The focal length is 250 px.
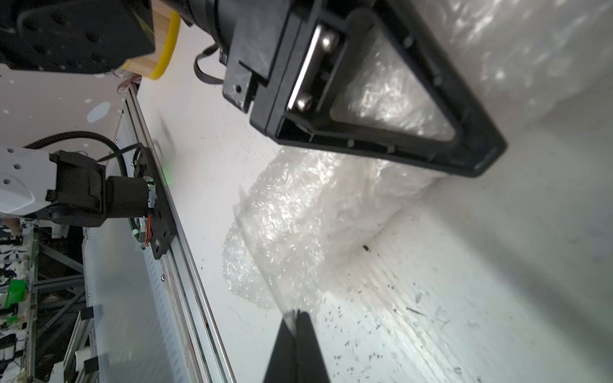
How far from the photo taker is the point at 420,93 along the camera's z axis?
8.6 centimetres

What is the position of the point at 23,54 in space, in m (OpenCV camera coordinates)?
(-0.140, -0.063, 0.114)

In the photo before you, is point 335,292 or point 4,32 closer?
point 4,32

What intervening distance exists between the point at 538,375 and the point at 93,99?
781 millimetres

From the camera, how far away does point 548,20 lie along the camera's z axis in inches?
2.53

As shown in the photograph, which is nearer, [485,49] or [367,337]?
[485,49]

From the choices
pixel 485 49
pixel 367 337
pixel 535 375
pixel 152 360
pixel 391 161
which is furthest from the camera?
pixel 152 360

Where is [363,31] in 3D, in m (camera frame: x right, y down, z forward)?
(0.018, -0.047, 0.078)

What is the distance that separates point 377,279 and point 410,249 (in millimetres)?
30

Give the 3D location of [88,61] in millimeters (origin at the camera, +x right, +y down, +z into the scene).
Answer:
(-120, -67, 128)

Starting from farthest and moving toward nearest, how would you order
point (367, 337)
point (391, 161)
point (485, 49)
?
point (367, 337) > point (391, 161) > point (485, 49)

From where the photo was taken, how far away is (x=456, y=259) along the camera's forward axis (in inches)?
5.66

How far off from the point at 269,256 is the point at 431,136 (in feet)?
0.347

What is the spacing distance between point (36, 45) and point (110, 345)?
2.148ft

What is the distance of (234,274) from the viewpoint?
6.88 inches

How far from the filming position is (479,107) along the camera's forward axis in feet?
0.254

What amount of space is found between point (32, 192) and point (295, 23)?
351 millimetres

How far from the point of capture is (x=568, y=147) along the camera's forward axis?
118mm

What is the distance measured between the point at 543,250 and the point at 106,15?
0.229 meters

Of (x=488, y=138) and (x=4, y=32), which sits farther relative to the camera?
(x=4, y=32)

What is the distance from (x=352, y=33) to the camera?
76mm

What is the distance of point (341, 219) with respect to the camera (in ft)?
0.400

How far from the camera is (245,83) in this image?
0.311 ft
